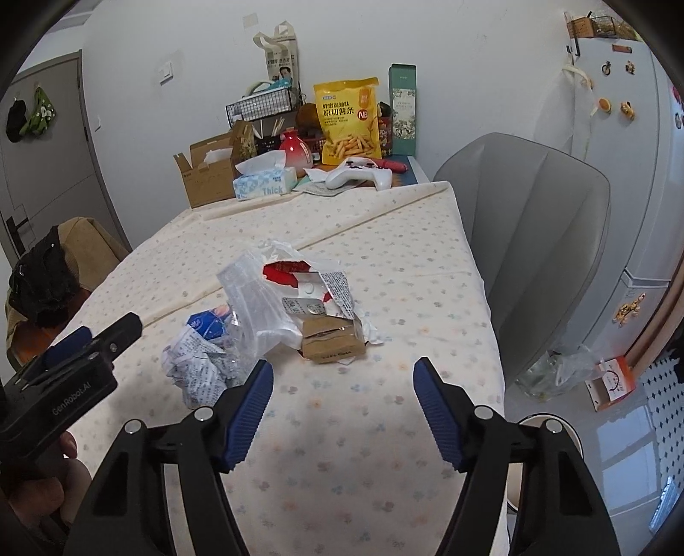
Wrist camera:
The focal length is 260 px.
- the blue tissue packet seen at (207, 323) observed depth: 0.255 meters
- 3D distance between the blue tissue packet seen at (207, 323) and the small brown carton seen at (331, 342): 0.144 meters
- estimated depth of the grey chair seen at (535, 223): 0.443 meters
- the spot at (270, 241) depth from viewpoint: 0.308 meters
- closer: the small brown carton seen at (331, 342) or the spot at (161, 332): the small brown carton seen at (331, 342)
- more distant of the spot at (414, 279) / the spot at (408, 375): the spot at (414, 279)
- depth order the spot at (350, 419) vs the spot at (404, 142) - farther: the spot at (404, 142)
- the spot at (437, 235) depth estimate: 0.393 meters
